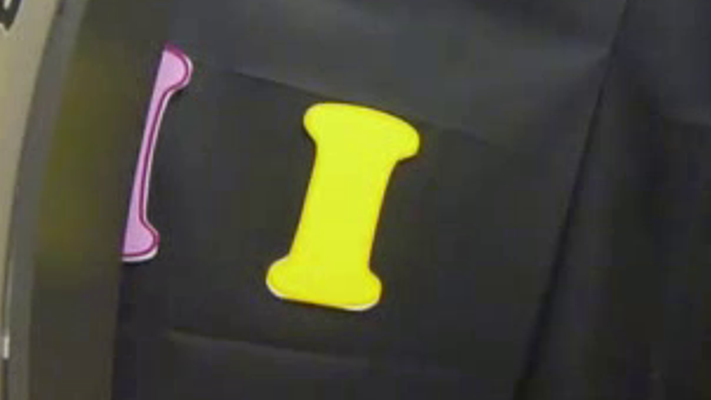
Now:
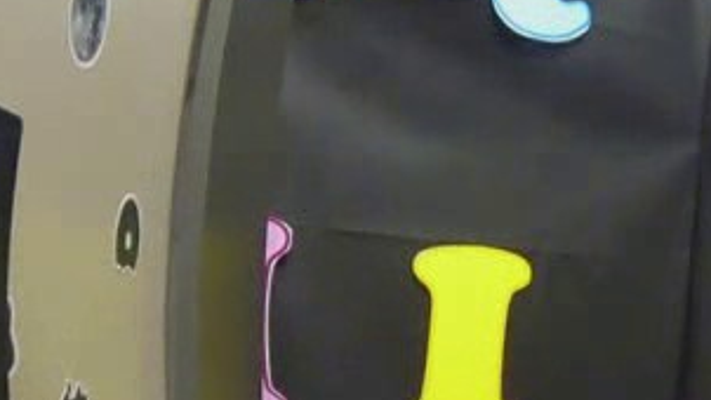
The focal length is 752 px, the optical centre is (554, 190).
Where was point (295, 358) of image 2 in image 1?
[171, 195]
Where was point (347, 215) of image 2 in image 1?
[247, 59]
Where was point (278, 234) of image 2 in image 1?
[176, 66]
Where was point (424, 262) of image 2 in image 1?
[316, 117]
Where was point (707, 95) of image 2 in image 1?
[628, 8]
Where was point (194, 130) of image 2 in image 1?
out of view
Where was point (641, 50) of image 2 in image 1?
out of view
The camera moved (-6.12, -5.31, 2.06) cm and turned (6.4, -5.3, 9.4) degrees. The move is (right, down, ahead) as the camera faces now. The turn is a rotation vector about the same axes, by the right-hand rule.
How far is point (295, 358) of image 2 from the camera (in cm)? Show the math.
Match in image 1: (171, 195)
Lens distortion: too large to triangulate
Estimated depth ≈ 91.1 cm
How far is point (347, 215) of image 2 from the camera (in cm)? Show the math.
Match in image 1: (247, 59)
Lens distortion: too large to triangulate
Estimated depth ≈ 95.2 cm
